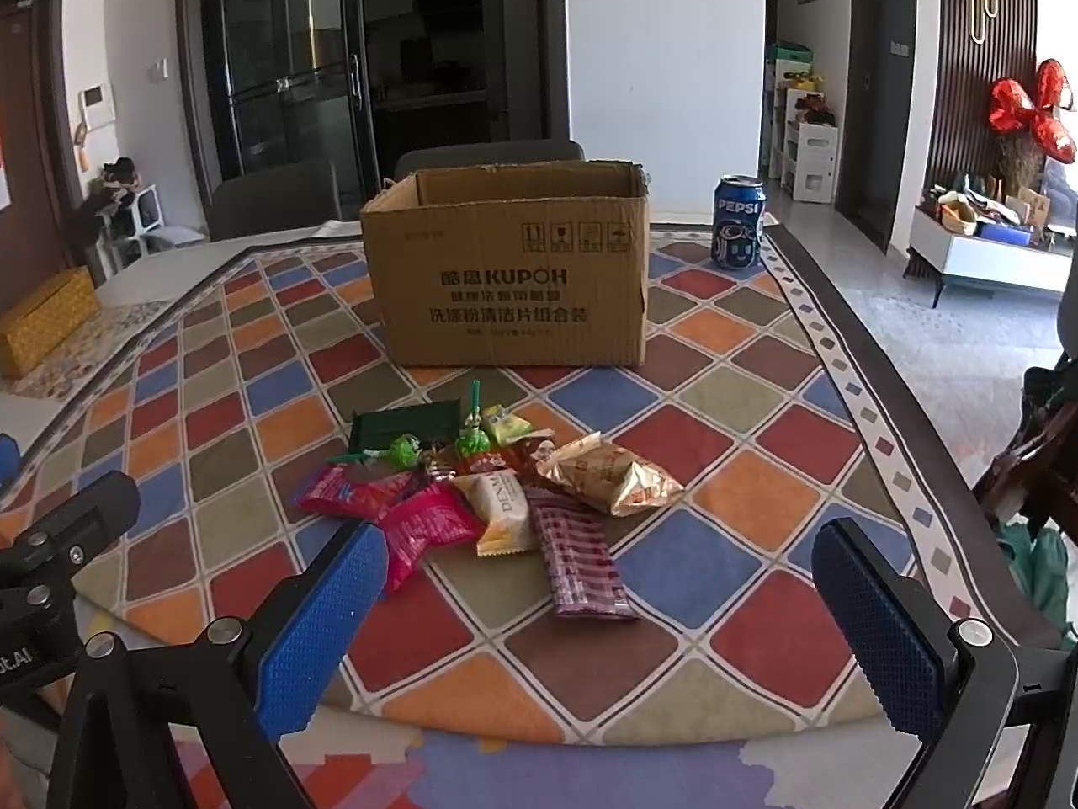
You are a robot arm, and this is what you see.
the golden packet span across	40mm.
the golden packet major axis length	76mm.
further back: the maroon striped bar or the Pepsi can	The Pepsi can.
depth at the golden packet	295mm.
